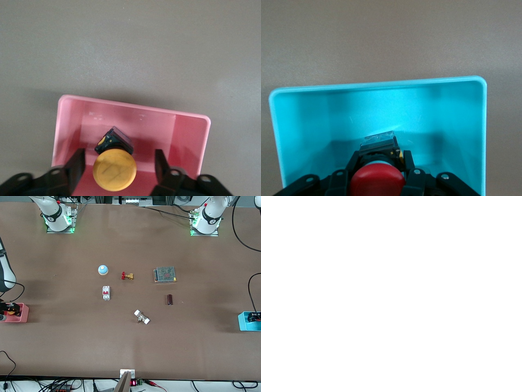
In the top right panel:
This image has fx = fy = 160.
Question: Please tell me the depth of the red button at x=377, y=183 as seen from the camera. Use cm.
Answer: 10.3 cm

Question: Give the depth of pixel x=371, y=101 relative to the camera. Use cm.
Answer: 17.4 cm

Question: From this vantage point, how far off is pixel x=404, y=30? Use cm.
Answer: 16.5 cm

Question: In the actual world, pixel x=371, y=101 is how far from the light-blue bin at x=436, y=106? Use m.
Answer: 0.071 m

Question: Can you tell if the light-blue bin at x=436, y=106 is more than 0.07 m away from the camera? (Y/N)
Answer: Y

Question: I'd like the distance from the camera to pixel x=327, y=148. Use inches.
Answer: 6.7 in

